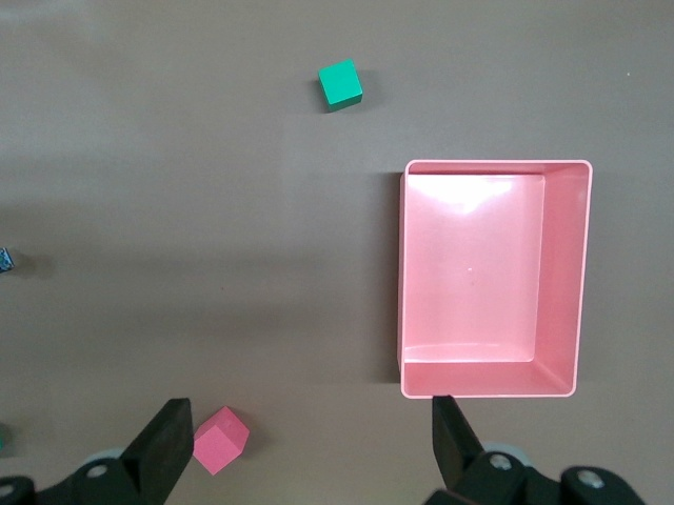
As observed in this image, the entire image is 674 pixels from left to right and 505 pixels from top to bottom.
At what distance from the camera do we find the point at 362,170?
0.614 metres

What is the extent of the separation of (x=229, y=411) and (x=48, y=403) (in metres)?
0.297

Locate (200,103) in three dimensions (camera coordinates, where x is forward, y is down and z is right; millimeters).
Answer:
(601, -223, -206)

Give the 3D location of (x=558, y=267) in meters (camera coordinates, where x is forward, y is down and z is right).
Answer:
(0.581, 0.020, 0.314)

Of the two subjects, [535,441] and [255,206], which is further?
[535,441]

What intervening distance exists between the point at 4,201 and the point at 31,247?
7.9cm

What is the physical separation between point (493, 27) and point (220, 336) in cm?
61.9

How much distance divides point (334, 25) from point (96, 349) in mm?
621

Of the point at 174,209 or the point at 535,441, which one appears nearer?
the point at 174,209

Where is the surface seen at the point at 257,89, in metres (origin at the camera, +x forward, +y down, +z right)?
(0.599, -0.242, -0.121)

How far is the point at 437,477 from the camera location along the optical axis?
0.675 m

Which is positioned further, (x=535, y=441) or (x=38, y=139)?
(x=535, y=441)

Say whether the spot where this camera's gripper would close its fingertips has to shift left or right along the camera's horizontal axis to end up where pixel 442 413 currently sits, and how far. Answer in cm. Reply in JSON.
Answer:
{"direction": "right", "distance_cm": 4.4}

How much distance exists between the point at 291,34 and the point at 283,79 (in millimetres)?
64

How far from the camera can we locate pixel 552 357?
59.5 cm

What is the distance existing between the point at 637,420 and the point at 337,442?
49.3 centimetres

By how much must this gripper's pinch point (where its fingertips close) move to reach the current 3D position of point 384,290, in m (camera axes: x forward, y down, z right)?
(0.473, -0.002, 0.081)

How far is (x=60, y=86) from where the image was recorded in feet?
1.963

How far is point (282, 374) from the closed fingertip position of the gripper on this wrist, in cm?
51.4

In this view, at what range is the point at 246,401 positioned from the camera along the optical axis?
2.163 ft

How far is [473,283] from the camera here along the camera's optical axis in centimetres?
63.3

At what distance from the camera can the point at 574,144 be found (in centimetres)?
60.6

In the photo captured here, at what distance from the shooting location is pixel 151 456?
0.384 feet

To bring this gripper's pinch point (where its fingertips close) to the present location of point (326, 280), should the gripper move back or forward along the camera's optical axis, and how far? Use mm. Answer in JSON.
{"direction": "forward", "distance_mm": 471}

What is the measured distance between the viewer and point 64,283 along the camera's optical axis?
635 millimetres
